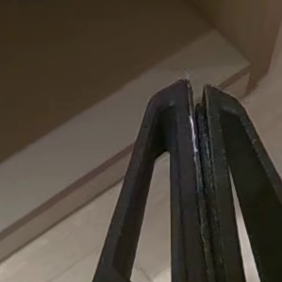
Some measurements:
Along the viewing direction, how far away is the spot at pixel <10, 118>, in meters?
0.745 m.
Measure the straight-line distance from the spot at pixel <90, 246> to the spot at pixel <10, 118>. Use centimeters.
18.2 cm.
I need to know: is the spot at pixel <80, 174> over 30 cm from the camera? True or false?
True.
